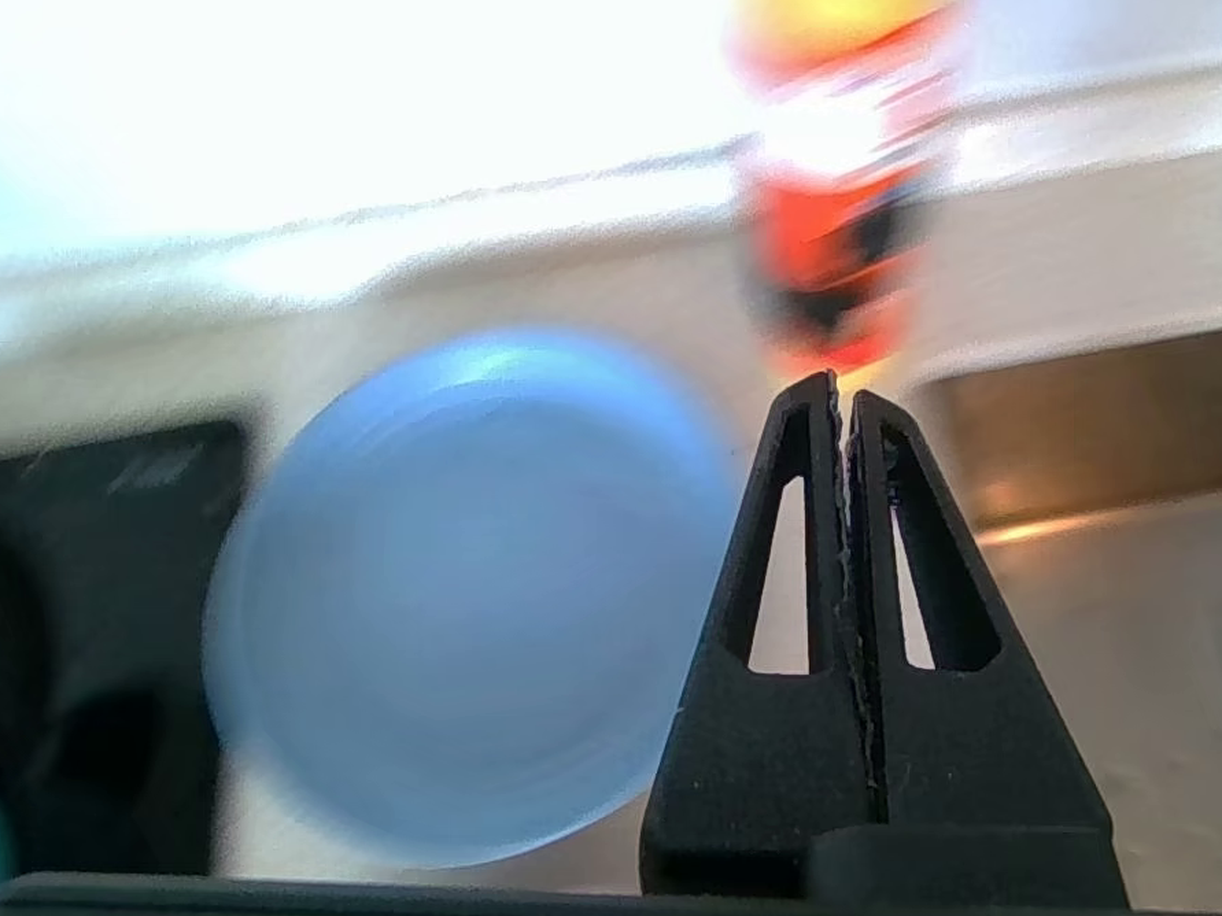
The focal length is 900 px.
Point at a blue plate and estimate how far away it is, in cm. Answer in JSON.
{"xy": [466, 568], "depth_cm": 36.7}
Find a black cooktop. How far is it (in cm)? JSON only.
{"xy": [40, 551], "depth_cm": 38.4}
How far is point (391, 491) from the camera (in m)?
0.380
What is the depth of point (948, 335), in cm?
41.3
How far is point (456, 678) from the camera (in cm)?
34.2
